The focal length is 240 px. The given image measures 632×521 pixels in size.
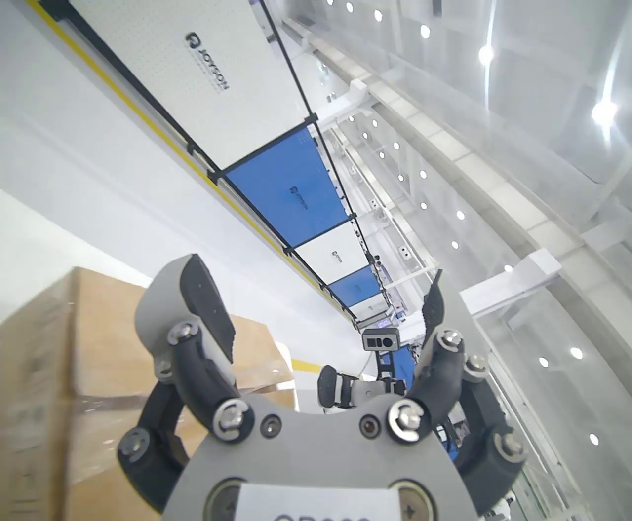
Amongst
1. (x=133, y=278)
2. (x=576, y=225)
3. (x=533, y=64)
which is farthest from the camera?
(x=576, y=225)

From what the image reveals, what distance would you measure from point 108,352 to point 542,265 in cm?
541.4

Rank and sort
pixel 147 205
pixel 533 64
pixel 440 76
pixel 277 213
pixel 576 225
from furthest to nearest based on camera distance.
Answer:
1. pixel 440 76
2. pixel 576 225
3. pixel 533 64
4. pixel 277 213
5. pixel 147 205

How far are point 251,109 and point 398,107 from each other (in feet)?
17.86

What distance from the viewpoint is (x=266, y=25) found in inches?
61.72

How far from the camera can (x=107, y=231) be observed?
1.04 metres

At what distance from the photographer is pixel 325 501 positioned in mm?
45

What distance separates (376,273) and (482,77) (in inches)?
159.95

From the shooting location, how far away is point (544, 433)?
4.45 metres

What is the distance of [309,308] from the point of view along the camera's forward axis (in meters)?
3.11

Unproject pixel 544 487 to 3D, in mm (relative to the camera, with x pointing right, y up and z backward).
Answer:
(4906, -4940, -4345)

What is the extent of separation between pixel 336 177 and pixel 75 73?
2066 mm

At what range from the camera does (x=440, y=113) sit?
17.196ft

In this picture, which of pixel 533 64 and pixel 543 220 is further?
pixel 543 220

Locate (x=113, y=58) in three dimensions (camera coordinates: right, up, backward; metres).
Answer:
(-1.343, 1.317, -1.391)

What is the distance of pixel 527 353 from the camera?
16.855 ft

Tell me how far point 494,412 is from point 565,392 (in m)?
7.18

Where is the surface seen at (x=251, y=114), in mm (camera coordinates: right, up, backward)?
(-550, 1182, -1859)

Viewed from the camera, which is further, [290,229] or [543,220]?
[543,220]

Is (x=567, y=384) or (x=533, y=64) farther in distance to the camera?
(x=567, y=384)

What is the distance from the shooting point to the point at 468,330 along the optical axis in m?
0.09

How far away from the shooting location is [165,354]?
8.0 centimetres

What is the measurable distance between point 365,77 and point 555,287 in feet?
21.92
